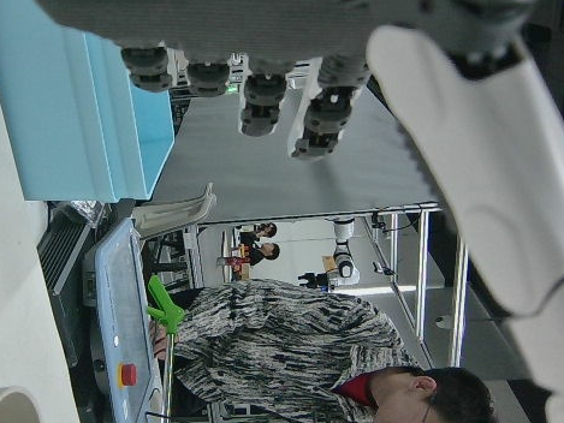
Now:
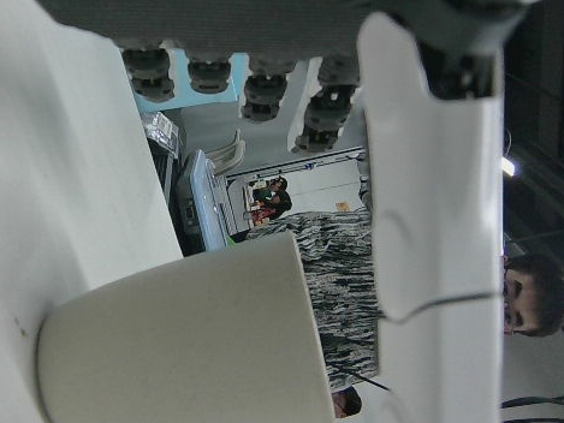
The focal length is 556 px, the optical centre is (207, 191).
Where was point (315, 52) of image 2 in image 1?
on the gripper
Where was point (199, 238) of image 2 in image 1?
[95, 310]
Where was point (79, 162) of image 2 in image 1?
out of view
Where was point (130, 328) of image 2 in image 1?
out of view
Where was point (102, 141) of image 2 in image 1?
out of view
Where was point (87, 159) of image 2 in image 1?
out of view
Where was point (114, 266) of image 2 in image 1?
out of view
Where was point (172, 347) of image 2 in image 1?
out of view
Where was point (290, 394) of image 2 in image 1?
out of view
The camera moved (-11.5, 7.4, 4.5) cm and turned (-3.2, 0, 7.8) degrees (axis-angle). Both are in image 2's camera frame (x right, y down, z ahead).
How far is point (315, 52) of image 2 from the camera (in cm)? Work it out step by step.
Match in image 1: it moves with the camera, so can't triangulate
Estimated depth ≈ 9.1 cm
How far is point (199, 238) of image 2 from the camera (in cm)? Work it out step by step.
Match in image 1: (95, 310)
Lens distortion: small
With the camera's turn undone = (95, 310) rotated by (3.2, 0, -7.8) degrees = (111, 292)
Disparity in x = 111 - 199 = -88 px
Pixels from centre = 111 - 207 = -96 px
Depth = (focal length × move right - pixels from centre × move ahead) / disparity = (556 × (-11.5) - (-96) × 4.5) / (-88) = (-6394 - (-432)) / (-88) = -5962 / (-88) = 67.8 cm
